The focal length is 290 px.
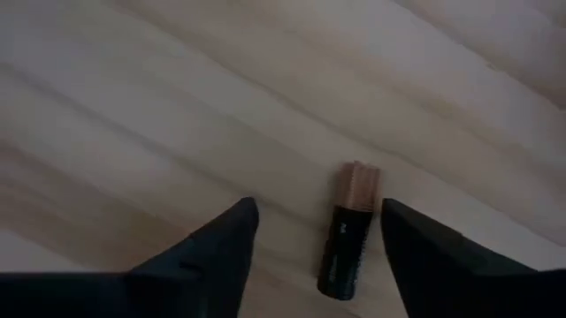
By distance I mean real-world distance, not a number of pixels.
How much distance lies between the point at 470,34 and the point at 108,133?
0.131 metres

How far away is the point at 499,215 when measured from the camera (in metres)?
0.109

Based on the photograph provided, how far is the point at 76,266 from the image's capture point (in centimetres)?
9.5

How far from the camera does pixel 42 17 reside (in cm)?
9.0

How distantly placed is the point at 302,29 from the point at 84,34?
70mm

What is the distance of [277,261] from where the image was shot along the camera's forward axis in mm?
102

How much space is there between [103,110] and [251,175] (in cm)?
5.3

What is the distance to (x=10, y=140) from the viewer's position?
9.1cm

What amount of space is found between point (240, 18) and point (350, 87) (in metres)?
0.044

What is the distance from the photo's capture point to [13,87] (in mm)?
90

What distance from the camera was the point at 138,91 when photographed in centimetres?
9.4

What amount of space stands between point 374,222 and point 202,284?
0.220ft

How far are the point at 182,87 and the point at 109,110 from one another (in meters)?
0.025

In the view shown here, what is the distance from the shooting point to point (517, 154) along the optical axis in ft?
0.353

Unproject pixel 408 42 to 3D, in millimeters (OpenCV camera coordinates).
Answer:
(44, -42, 101)

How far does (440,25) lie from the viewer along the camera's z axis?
10.2 cm

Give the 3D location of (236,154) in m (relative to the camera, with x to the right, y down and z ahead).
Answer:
(-0.016, -0.002, 0.098)

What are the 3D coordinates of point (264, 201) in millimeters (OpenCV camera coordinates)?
(-7, 14, 100)
